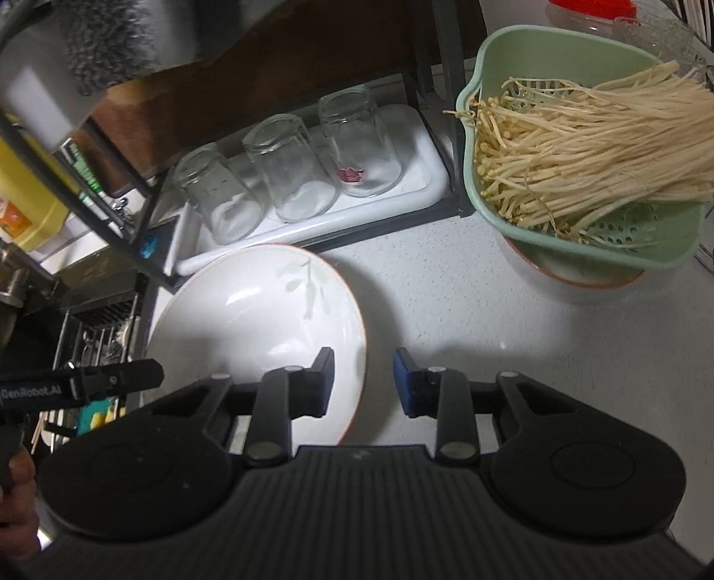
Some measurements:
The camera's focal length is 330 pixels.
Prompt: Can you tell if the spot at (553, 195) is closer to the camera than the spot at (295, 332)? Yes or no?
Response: yes

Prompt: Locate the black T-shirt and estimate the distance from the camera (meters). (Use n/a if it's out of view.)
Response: n/a

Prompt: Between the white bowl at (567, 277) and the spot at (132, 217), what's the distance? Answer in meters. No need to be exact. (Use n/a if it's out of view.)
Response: ~0.45 m

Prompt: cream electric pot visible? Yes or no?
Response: no

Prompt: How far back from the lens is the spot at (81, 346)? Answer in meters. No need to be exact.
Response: ~0.40 m

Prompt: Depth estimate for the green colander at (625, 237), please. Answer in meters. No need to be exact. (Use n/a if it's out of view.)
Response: ~0.13 m

